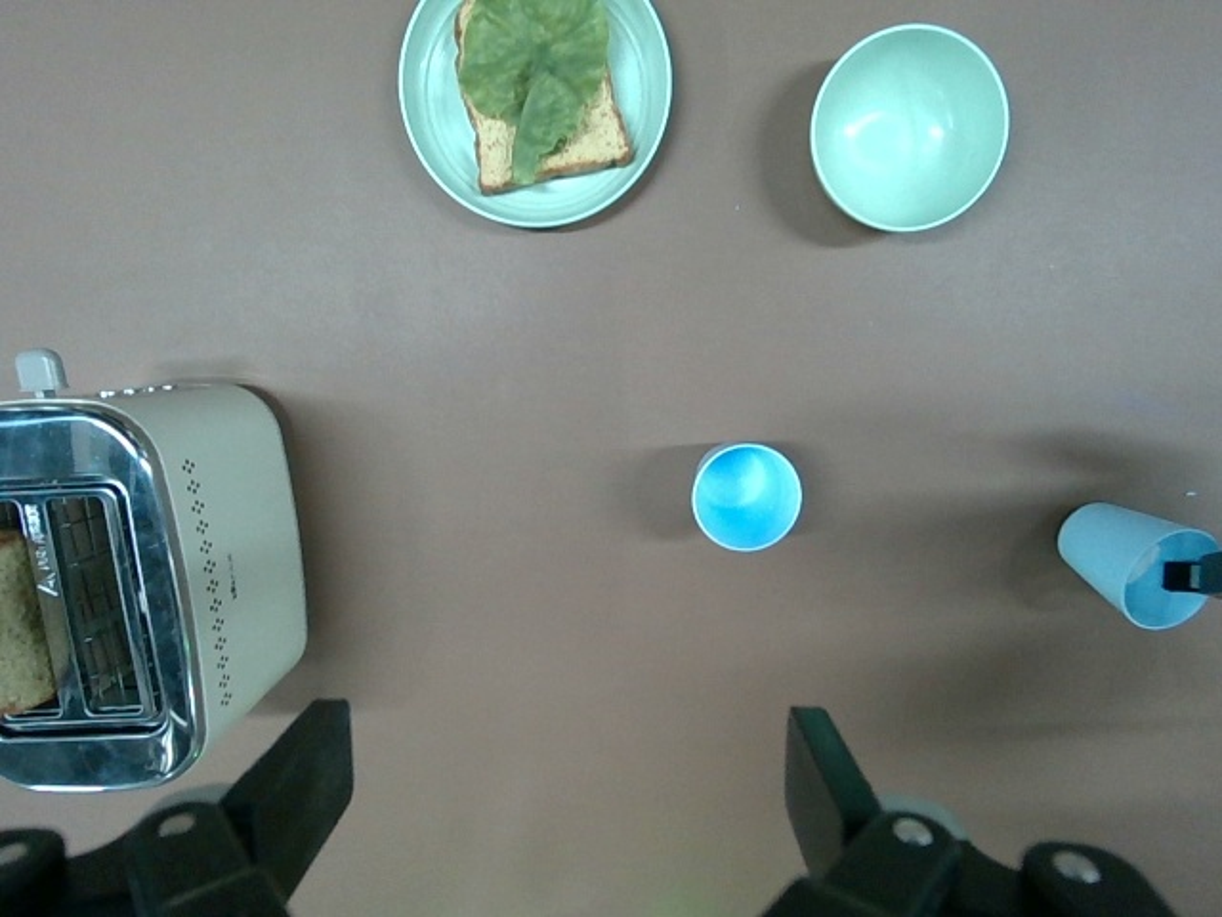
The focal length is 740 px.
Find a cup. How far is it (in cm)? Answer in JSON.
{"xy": [1114, 545], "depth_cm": 51.1}
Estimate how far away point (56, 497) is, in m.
0.437
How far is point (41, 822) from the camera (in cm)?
67.3
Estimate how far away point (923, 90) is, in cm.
53.3
